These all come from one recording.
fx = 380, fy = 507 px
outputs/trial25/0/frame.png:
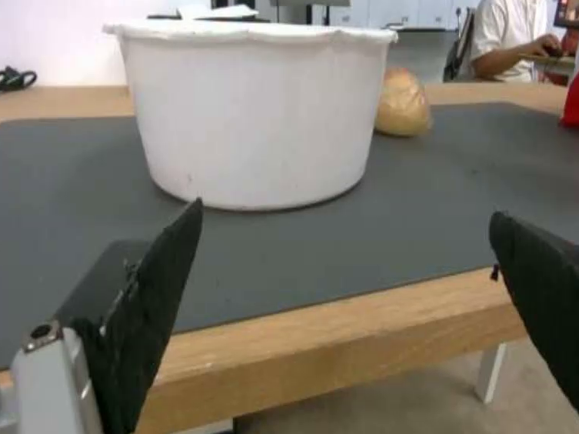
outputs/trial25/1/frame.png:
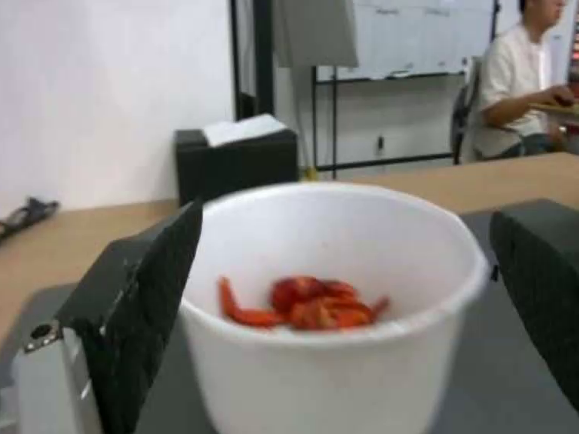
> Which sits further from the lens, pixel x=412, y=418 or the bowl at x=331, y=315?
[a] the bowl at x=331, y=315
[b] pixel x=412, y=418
[a]
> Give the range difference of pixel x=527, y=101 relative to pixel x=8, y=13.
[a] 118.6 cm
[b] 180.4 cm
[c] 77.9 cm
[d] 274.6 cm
[a]
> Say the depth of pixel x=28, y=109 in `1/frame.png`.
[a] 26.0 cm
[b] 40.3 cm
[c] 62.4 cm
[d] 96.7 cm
[c]
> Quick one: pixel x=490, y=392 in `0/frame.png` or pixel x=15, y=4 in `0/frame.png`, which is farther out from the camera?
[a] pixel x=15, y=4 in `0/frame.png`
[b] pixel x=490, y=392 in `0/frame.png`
[b]
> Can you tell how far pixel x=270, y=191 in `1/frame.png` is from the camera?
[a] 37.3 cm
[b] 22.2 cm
[a]
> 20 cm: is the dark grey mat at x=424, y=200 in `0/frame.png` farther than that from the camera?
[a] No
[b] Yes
[b]
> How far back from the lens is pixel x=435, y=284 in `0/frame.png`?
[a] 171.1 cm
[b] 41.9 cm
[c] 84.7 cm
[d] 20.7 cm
[d]
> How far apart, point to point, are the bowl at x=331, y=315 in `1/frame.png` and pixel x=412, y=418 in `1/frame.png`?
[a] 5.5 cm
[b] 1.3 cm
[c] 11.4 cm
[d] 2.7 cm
[c]
